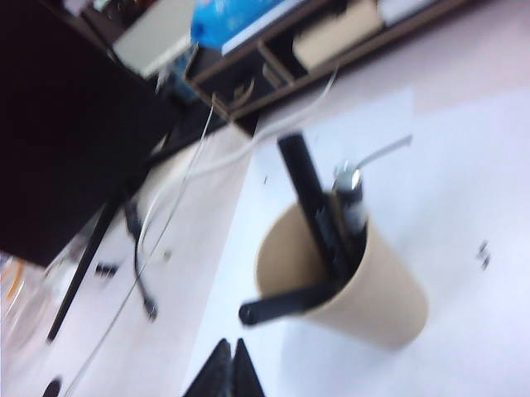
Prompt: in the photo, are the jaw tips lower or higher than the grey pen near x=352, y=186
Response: Lower.

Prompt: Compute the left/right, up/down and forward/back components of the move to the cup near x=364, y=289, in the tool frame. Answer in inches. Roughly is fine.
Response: Right 2 in / down 2 in / forward 3 in.

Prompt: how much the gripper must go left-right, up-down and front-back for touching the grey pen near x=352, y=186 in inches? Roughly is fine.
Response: Right 2 in / up 0 in / forward 3 in.

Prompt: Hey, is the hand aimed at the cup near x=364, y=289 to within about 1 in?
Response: No.

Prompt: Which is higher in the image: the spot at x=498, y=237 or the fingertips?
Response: The spot at x=498, y=237.

